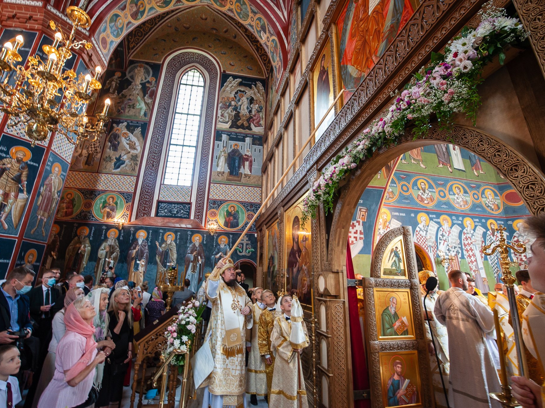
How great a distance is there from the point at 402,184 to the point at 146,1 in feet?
41.5

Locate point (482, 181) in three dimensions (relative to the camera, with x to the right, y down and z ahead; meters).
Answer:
(5.62, -0.61, 7.64)

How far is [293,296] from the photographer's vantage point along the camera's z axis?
3670mm

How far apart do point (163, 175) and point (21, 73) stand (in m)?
6.83

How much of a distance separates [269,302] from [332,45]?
16.0 feet

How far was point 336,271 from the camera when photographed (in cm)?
427

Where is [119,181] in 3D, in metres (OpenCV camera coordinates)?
(-6.57, -0.96, 11.54)

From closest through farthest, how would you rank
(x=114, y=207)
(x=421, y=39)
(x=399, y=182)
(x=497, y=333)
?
1. (x=497, y=333)
2. (x=421, y=39)
3. (x=399, y=182)
4. (x=114, y=207)

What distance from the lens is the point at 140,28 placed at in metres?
13.3

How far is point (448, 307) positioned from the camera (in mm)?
3958

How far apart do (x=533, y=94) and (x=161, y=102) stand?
1416cm

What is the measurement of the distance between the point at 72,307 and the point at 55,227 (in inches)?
407

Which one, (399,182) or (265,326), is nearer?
(265,326)

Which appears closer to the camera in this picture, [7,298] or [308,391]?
[7,298]

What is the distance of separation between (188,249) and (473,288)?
909 cm

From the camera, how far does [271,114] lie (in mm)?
11704

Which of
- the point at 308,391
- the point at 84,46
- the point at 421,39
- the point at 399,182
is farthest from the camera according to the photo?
the point at 84,46

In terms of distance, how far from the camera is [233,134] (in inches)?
520

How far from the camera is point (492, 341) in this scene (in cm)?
374

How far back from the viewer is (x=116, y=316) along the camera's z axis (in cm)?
370

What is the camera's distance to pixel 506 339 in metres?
3.82

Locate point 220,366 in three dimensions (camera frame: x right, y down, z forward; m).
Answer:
(-0.67, 2.08, 3.49)

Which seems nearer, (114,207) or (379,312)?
(379,312)
